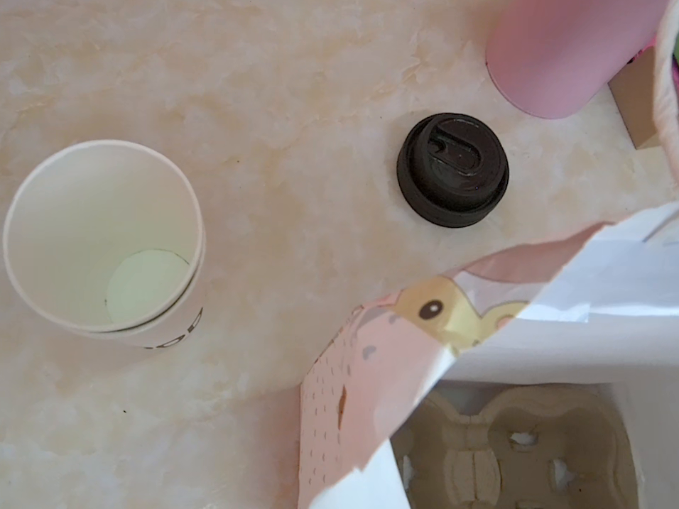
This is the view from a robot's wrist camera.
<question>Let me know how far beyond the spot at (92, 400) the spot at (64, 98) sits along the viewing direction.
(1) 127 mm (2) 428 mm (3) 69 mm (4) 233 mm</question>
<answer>(3)</answer>
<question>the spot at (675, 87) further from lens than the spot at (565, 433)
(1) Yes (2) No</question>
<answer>(1)</answer>
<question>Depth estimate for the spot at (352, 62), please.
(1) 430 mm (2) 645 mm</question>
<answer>(1)</answer>
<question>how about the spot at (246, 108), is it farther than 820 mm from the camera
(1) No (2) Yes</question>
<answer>(1)</answer>
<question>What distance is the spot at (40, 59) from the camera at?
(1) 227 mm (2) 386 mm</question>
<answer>(2)</answer>
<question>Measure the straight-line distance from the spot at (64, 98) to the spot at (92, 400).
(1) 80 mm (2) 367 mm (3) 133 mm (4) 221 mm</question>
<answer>(4)</answer>
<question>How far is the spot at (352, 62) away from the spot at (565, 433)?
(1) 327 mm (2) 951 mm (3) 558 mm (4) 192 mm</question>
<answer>(1)</answer>
